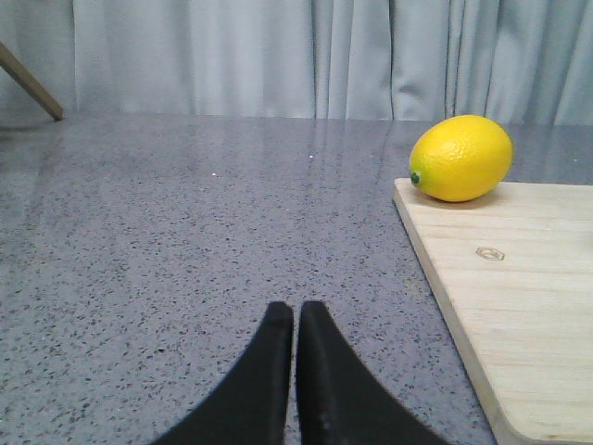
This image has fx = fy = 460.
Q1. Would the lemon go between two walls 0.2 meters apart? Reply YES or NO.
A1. YES

